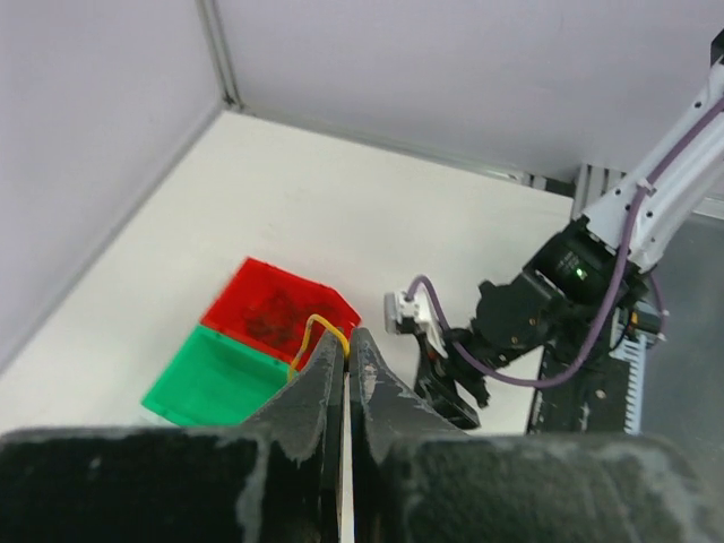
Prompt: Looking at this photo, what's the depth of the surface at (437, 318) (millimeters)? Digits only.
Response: 535

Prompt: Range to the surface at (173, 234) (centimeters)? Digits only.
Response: 82.2

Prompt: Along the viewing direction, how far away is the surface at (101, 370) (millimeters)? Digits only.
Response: 685

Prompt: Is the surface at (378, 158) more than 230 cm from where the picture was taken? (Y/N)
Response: N

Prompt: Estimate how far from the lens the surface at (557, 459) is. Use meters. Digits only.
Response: 0.032

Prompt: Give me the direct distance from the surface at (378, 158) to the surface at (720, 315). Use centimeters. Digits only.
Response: 59.8

